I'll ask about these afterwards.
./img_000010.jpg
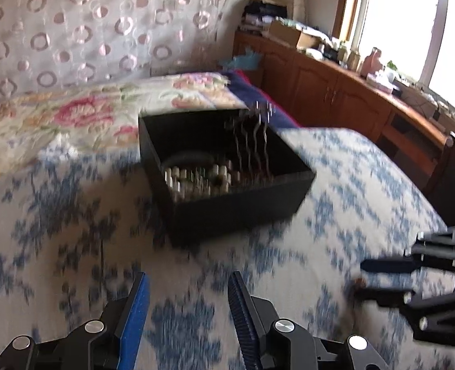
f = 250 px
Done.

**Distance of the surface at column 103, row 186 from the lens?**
The depth is 23 centimeters.

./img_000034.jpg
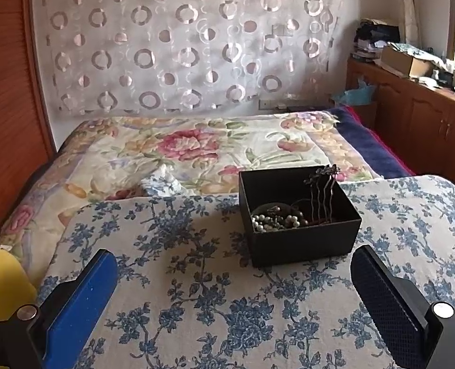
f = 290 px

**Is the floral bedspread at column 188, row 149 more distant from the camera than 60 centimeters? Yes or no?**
Yes.

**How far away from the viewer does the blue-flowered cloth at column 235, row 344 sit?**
The depth is 25 centimeters.

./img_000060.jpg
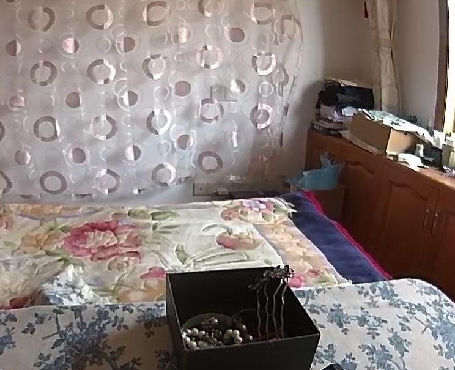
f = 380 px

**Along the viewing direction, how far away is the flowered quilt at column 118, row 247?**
The flowered quilt at column 118, row 247 sits about 117 centimeters away.

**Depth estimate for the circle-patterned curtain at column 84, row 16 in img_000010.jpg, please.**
Estimated at 130 centimeters.

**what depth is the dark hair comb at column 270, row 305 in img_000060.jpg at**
Estimated at 40 centimeters.

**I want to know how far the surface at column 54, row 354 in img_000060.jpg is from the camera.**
Roughly 33 centimeters.

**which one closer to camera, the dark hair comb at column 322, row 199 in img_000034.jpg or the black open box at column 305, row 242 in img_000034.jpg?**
The black open box is the nearer one.

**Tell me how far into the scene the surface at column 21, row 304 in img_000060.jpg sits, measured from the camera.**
81 centimeters.

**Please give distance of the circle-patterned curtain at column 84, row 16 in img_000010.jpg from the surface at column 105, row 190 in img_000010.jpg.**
Just about 186 centimeters.

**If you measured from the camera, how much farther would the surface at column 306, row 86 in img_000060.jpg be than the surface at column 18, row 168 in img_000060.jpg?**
About 44 centimeters.

